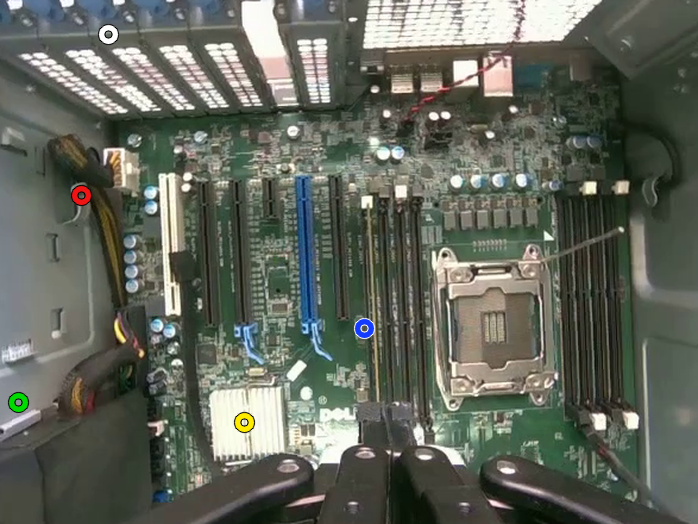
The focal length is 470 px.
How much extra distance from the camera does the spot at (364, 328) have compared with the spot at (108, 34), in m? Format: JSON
{"value_m": 0.109}

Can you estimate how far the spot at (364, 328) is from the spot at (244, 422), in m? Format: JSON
{"value_m": 0.094}

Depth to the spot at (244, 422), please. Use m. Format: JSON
{"value_m": 0.287}

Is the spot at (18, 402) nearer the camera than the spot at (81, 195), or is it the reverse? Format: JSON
{"value": "spot at (18, 402)"}

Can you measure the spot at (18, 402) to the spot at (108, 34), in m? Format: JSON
{"value_m": 0.162}

